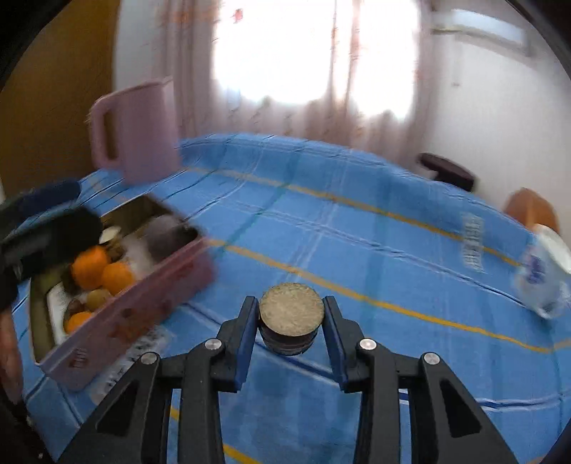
1. Does the surface at column 262, row 103 lie beyond 0.45 metres of the camera?
Yes.
2. If I'm looking through this camera, how far away is the surface at column 192, row 155?
0.434 metres.
3. Which is more close to camera, the surface at column 163, row 292 or the surface at column 431, row 128?
The surface at column 163, row 292.
4. Work out how much farther the surface at column 294, row 273 lies from the camera than the surface at column 391, row 324 does.
0.040 metres.
5. What depth would a depth sensor at the camera report for the surface at column 305, row 189?
0.333 metres.
